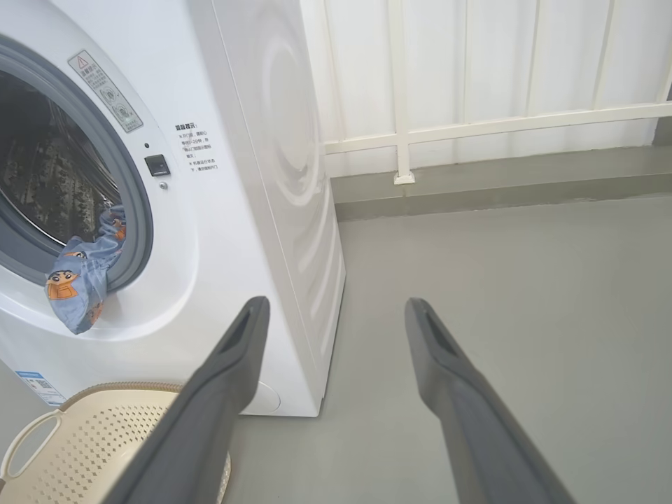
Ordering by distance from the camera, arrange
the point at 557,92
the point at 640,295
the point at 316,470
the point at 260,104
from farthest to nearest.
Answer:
the point at 557,92, the point at 640,295, the point at 316,470, the point at 260,104

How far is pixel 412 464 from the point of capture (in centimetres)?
50.4

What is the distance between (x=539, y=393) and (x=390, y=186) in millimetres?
871

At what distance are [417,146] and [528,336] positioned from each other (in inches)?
34.32

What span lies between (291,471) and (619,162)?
1359 mm

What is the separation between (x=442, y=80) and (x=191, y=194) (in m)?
1.083

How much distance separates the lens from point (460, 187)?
3.892ft

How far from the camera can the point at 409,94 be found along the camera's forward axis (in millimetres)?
1215

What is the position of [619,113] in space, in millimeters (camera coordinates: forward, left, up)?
(1127, -906, 442)

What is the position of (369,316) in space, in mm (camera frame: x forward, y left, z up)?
(812, -77, -155)

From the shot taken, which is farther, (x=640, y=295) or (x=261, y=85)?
(x=640, y=295)

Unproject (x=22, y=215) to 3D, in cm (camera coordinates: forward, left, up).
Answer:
(54.0, 51.4, 6.0)

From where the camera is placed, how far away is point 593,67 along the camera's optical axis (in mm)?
1108

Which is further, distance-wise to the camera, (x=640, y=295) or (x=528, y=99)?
(x=528, y=99)

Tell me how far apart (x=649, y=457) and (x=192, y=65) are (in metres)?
0.746

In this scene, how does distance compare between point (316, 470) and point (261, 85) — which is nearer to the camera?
point (261, 85)

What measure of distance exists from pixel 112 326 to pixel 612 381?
33.06 inches

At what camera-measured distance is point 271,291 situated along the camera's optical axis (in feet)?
1.405

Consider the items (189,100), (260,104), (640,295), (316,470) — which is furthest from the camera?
(640,295)

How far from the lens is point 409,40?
1.141 meters

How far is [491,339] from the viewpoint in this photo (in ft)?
2.284

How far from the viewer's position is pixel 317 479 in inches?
19.85

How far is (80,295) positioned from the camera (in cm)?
47.2
